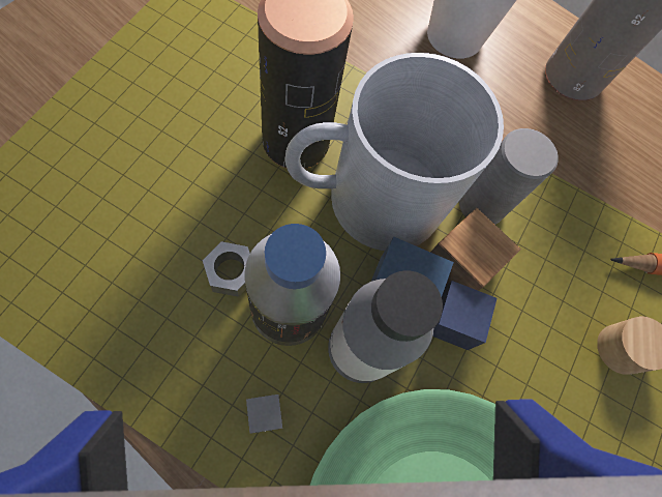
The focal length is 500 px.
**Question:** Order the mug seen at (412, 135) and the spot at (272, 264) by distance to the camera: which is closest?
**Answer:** The spot at (272, 264) is the nearer one.

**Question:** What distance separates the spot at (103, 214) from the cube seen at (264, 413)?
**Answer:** ~18.5 cm

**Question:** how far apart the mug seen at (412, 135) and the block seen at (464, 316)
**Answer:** It comes to 13.9 cm.

